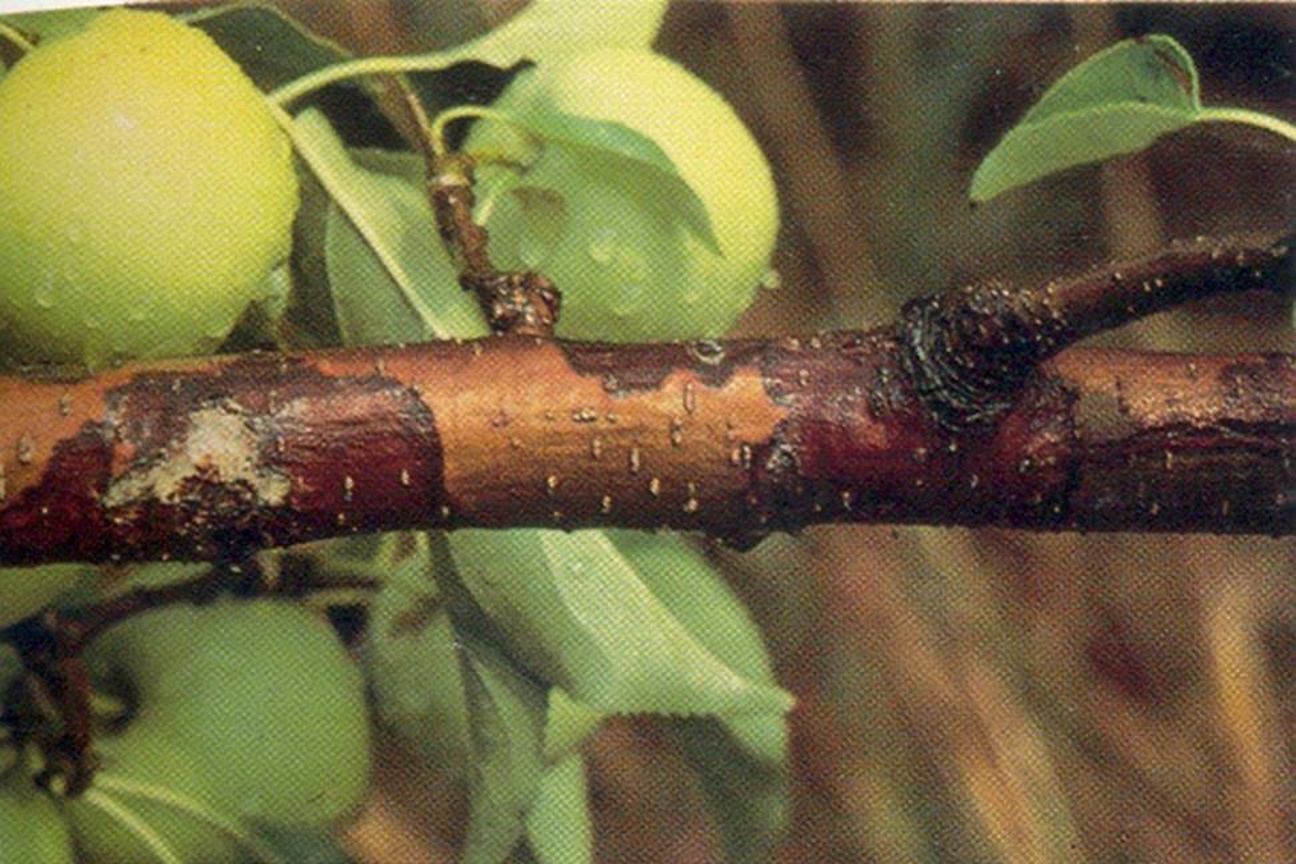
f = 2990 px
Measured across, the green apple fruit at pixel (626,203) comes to 6.4 cm.
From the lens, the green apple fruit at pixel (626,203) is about 58.9 cm away.
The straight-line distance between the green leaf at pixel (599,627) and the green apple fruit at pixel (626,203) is 8.7 cm.
